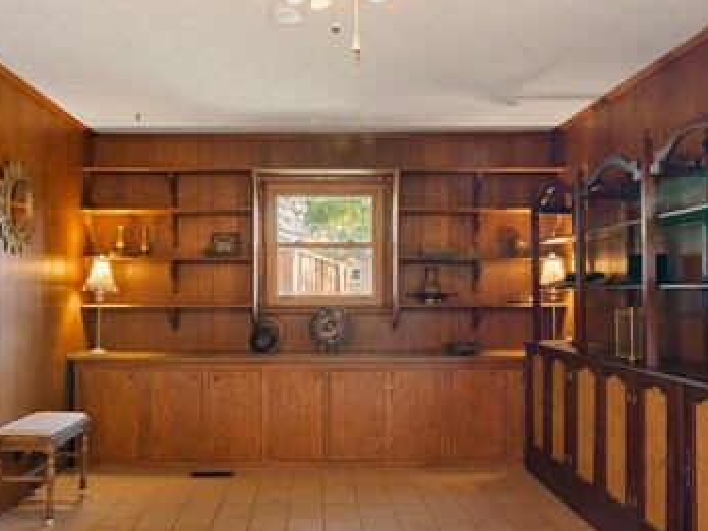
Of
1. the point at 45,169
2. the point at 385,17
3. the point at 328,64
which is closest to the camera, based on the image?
the point at 385,17

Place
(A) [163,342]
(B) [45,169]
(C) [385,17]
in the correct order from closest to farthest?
1. (C) [385,17]
2. (B) [45,169]
3. (A) [163,342]

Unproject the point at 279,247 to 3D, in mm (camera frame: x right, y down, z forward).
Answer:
(-623, -144, 6020)

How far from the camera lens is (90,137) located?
6.08 meters

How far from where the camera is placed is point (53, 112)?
528 centimetres

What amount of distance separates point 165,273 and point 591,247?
3455 mm

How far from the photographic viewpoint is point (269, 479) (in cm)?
514

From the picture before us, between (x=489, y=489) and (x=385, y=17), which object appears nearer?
(x=385, y=17)

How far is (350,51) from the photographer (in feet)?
13.2

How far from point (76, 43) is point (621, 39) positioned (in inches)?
115

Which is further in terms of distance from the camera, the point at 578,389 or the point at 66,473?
the point at 66,473

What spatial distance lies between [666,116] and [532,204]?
1.39 metres

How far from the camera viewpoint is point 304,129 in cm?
588

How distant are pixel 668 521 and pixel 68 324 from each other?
4.42m

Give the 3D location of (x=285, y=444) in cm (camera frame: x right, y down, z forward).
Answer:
(-53, 139, 541)

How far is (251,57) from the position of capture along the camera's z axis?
163 inches

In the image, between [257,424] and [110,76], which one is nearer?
[110,76]

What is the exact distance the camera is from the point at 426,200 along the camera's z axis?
607 centimetres

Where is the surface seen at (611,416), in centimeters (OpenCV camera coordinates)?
(139, 82, 374)

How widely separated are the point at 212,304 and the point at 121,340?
0.86 meters

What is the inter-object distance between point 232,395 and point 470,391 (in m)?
1.84

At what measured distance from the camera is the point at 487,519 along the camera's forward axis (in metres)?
4.10

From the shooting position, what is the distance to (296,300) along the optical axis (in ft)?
19.7
